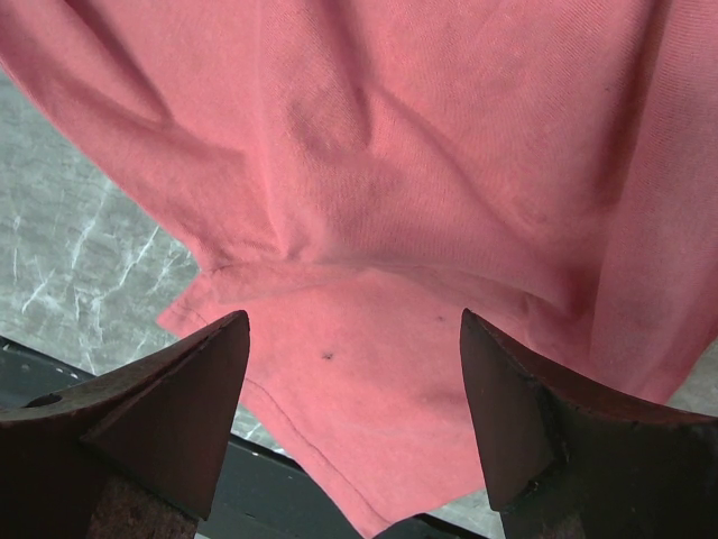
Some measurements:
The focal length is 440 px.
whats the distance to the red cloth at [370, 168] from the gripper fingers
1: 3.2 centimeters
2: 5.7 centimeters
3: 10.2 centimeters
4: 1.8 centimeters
2

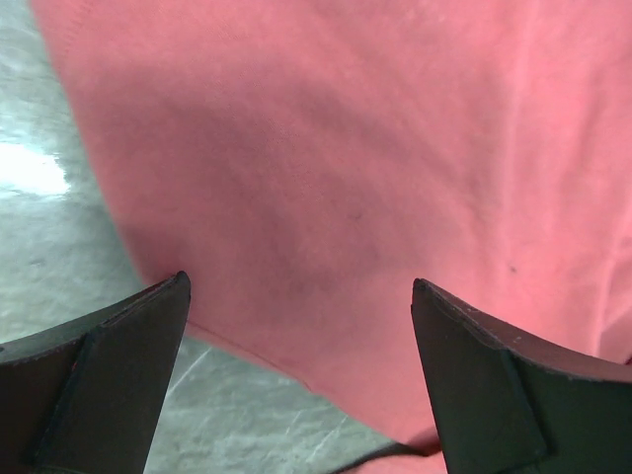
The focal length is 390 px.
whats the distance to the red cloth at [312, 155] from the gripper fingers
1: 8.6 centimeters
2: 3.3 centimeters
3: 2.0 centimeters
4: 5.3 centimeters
4

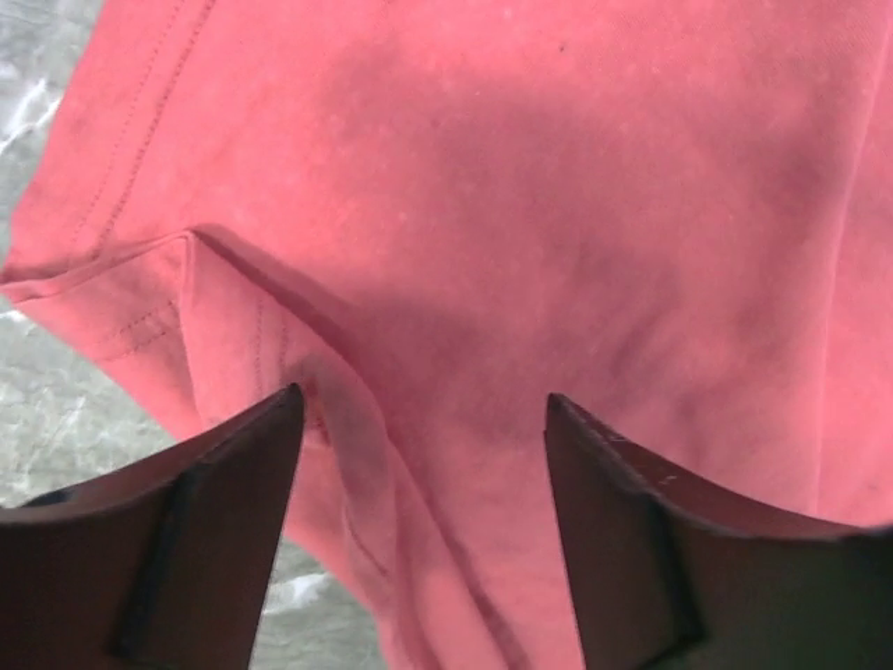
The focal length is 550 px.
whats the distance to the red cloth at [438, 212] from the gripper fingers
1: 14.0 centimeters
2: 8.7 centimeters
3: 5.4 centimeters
3

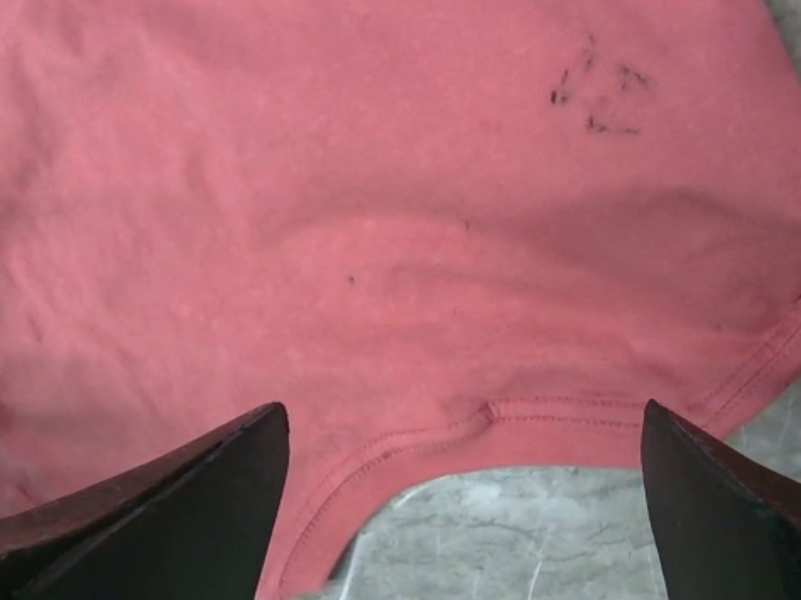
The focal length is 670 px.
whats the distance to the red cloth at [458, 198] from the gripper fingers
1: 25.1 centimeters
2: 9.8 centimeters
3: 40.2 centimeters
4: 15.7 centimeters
2

